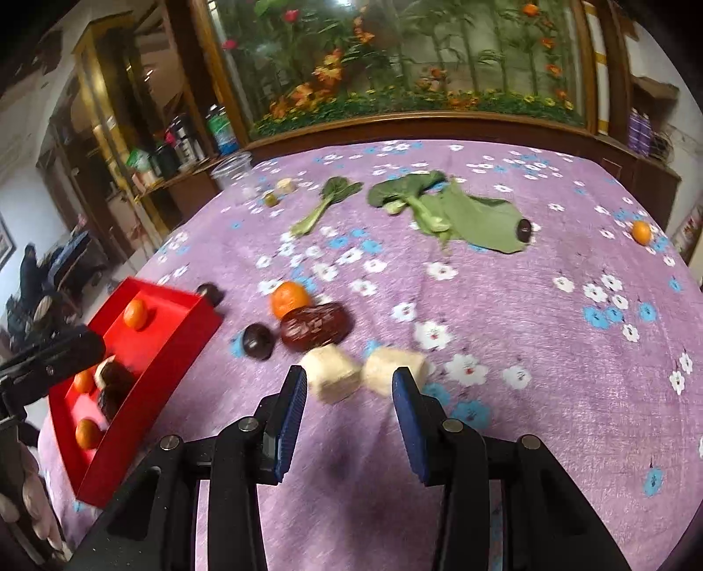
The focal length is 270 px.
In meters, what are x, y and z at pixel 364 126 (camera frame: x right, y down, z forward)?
(0.078, -0.798, 1.031)

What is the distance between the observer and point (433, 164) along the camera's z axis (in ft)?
1.324

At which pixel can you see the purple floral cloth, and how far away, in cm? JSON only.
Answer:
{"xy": [527, 352], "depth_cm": 15.2}

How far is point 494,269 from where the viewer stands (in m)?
0.210

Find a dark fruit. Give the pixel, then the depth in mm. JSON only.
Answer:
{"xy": [524, 229], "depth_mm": 220}

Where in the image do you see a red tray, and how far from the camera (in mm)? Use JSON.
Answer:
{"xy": [185, 347], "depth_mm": 201}

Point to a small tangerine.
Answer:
[640, 232]

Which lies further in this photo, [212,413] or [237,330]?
[237,330]

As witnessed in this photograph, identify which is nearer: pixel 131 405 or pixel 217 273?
pixel 131 405

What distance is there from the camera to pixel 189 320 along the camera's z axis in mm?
204

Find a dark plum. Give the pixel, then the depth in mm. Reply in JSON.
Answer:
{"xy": [257, 341], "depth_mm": 189}

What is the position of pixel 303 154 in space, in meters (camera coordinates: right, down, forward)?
(-0.111, -0.374, 0.600)

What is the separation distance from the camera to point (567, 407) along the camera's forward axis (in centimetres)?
11.7

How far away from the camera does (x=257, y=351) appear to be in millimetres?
188

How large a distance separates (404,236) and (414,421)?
21.5 cm

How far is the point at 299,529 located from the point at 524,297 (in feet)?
0.738

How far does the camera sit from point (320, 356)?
0.510 ft

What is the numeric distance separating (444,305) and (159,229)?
2323 mm

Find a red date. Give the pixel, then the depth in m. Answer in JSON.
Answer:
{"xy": [315, 326], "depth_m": 0.178}

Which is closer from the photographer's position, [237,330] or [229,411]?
[229,411]

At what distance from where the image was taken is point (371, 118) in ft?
3.273

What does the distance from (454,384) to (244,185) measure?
467mm

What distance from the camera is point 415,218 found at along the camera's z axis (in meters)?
0.284
